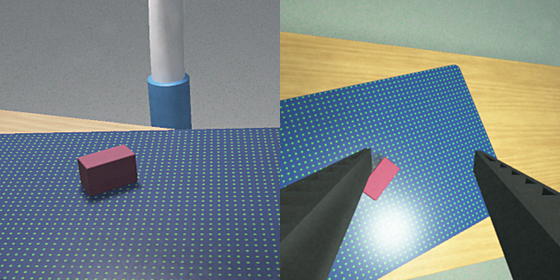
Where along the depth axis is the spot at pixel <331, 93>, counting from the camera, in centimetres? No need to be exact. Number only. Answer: 49
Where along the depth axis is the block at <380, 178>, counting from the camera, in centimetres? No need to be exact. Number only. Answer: 43
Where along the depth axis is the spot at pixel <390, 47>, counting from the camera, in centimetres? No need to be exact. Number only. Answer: 56
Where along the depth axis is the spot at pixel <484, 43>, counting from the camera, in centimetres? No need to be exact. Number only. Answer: 160
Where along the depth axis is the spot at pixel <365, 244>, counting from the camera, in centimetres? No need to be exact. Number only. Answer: 44
